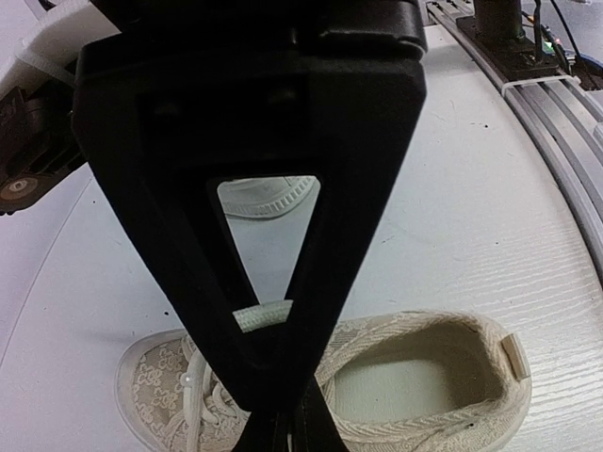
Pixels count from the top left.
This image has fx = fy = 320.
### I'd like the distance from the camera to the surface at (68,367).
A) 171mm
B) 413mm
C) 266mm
C

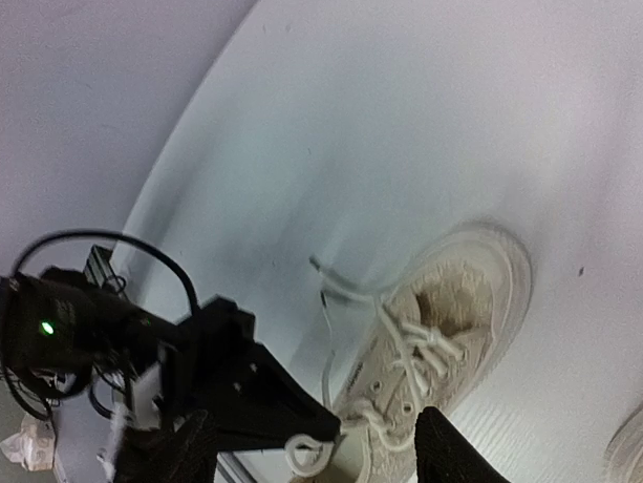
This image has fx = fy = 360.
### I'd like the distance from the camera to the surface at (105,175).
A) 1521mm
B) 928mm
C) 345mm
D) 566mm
D

